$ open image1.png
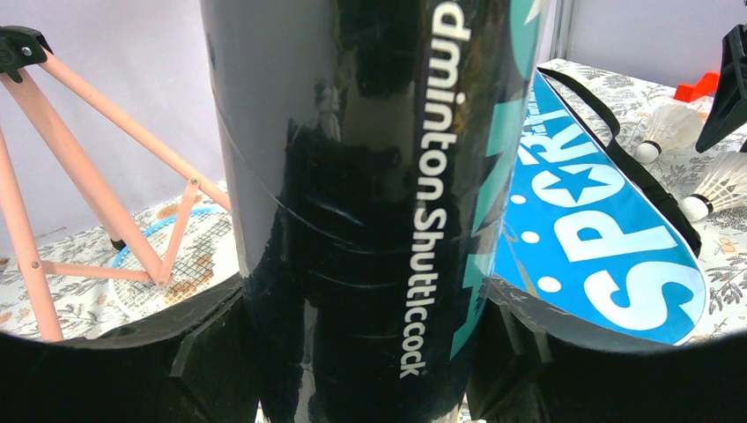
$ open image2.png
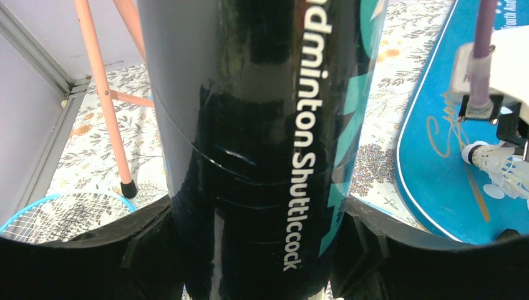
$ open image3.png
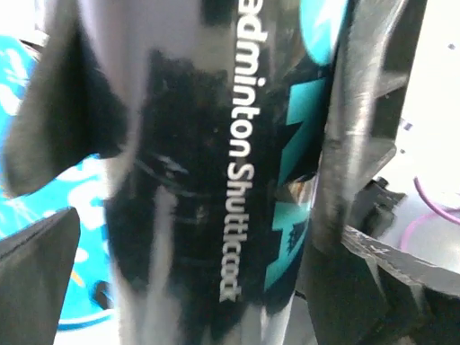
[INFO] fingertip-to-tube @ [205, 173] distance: 0.07 meters
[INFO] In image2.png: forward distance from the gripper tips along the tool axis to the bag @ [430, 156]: 0.14 meters
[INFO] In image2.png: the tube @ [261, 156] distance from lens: 0.07 meters
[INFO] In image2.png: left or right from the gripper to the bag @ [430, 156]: right
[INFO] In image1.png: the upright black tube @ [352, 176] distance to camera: 0.06 meters
